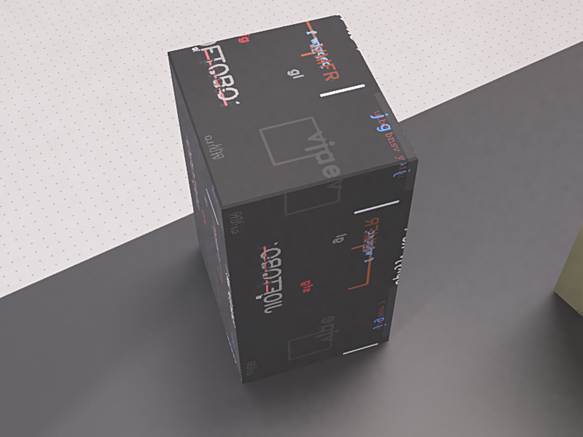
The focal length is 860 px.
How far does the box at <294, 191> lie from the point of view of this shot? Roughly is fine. It's about 275 millimeters away.
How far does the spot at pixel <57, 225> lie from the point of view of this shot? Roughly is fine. It's about 1566 millimeters away.
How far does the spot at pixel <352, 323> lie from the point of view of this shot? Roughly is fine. It's about 357 millimeters away.
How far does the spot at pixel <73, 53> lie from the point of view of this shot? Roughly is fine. It's about 1842 millimeters away.
